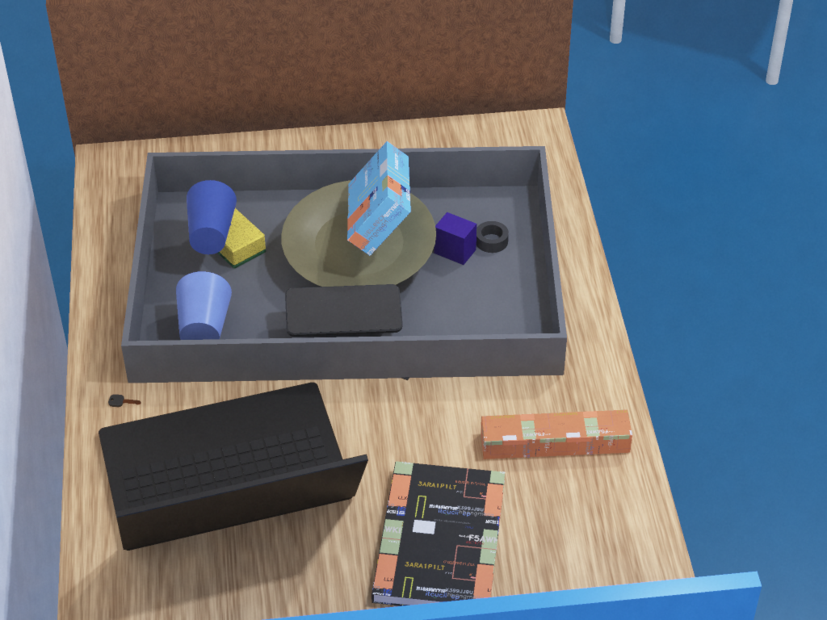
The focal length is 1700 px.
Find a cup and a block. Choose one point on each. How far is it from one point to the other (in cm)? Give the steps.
Cup: at (202, 305), depth ≈ 234.4 cm
Block: at (455, 238), depth ≈ 246.8 cm
Gap across the image ≈ 36.5 cm
Depth gap = 246.8 - 234.4 = 12.4 cm
Total distance = √(gap across the image² + depth gap²) = √(36.5² + 12.4²) = 38.5 cm
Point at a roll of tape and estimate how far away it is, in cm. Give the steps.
Position in the image: (494, 230)
Opposite edges: (476, 236), (508, 236)
Size in the image = 508 - 476 = 32 px
Real size ≈ 4.6 cm
Depth = focal length × real size / size in the image = 1700 × 4.6 / 32 = 244.4 cm
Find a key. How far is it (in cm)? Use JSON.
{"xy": [120, 400], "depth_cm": 231.5}
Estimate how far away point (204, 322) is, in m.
2.328
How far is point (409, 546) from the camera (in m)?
2.122
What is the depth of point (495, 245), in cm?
250.6
